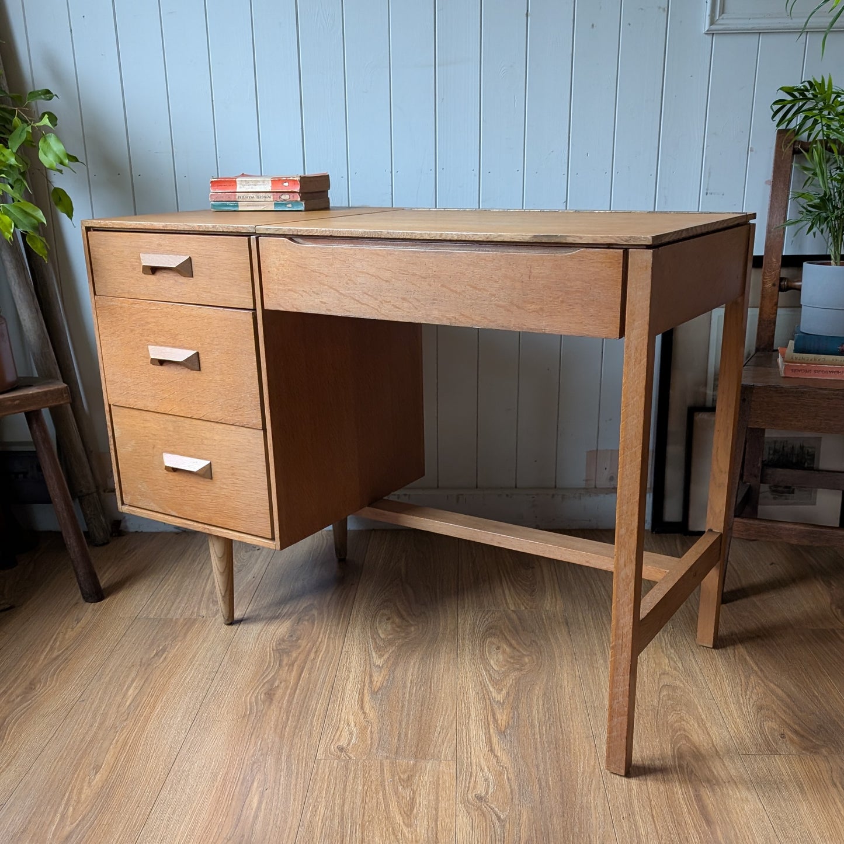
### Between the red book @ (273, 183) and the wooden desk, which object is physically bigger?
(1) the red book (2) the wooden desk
(2)

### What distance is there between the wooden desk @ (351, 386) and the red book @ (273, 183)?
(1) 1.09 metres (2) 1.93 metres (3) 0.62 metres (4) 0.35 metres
(4)

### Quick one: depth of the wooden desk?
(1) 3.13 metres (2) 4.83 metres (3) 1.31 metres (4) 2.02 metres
(4)

